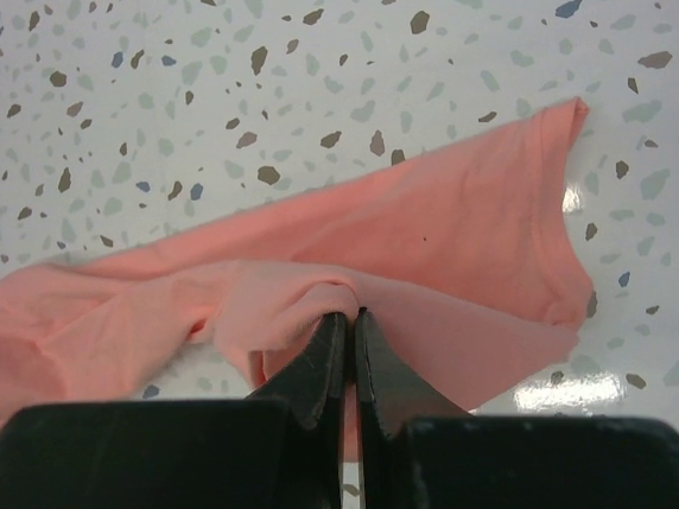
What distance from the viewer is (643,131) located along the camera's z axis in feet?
1.062

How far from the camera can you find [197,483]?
1.19 inches

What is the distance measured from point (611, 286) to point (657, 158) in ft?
0.313

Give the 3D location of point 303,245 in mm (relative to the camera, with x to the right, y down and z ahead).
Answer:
(-29, -7, 372)

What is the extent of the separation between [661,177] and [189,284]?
1.171ft

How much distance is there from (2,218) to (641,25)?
0.597 m

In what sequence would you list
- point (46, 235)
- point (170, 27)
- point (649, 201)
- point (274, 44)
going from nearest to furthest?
point (649, 201)
point (274, 44)
point (170, 27)
point (46, 235)

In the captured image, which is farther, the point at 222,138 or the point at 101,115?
the point at 101,115

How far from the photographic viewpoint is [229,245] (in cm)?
39.1

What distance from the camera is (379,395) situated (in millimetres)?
79

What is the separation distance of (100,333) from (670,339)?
45.0 centimetres

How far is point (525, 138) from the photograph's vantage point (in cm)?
32.8

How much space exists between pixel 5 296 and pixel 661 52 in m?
0.579

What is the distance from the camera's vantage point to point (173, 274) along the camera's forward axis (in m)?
0.377

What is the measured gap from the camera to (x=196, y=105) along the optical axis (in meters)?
0.426

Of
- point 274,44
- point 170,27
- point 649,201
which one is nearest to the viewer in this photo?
point 649,201

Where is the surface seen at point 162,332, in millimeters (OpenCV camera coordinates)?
(-146, 65, 387)

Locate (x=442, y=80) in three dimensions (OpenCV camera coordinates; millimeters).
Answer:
(80, -137, 365)

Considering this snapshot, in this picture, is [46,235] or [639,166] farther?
[46,235]

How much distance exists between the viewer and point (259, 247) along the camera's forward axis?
0.384m

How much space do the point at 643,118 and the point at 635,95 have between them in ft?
0.057

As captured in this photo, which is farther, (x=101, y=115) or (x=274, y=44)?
(x=101, y=115)

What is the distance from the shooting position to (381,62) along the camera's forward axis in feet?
1.245
